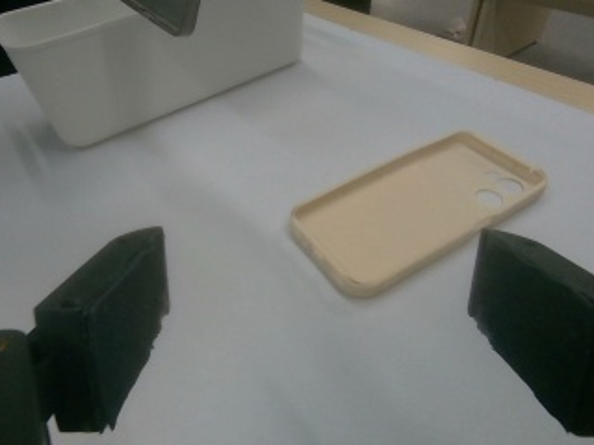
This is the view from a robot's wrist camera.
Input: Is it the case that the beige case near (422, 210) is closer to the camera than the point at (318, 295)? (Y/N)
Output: N
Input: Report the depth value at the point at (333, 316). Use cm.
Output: approx. 22.1 centimeters
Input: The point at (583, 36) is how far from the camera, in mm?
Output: approx. 2074 millimeters
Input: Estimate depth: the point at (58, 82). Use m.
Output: approx. 0.299 meters
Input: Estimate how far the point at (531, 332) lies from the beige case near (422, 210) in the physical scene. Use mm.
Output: approx. 202 millimeters
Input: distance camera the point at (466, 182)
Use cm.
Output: approx. 29.3 centimeters
